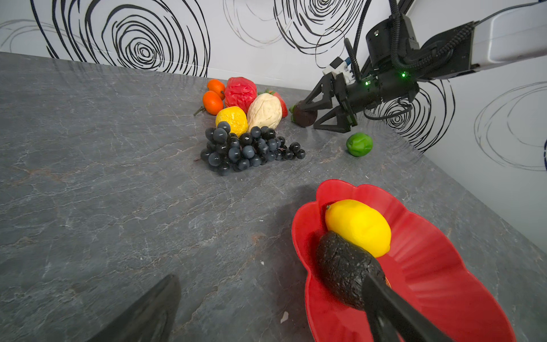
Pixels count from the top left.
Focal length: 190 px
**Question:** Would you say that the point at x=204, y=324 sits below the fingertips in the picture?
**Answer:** Yep.

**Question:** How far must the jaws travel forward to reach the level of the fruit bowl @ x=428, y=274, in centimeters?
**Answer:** 11.3 centimeters forward.

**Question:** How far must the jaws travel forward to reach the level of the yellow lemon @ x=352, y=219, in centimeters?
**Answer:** 12.1 centimeters forward.

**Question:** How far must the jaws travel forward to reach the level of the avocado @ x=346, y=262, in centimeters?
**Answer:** 7.3 centimeters forward.

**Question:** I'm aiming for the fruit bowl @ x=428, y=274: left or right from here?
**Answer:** Right for the fruit bowl @ x=428, y=274.

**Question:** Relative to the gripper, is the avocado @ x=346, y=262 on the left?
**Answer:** nope

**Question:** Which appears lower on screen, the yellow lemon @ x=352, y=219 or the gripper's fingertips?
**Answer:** In the 2D image, the gripper's fingertips appear lower than the yellow lemon @ x=352, y=219.

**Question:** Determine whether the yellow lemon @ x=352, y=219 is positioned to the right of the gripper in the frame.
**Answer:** yep

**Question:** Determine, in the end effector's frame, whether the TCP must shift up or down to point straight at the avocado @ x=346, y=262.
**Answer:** The gripper should go down.

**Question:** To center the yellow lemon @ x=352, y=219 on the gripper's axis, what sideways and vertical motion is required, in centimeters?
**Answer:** Go 9.7 centimeters right and 6.3 centimeters down.

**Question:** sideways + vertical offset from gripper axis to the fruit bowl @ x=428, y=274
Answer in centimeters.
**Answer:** It's 21.6 centimeters right and 14.8 centimeters down.

